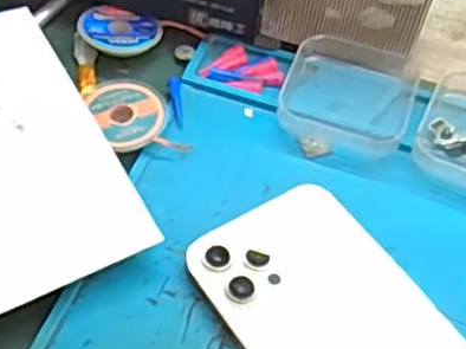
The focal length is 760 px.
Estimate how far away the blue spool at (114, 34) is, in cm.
42.5
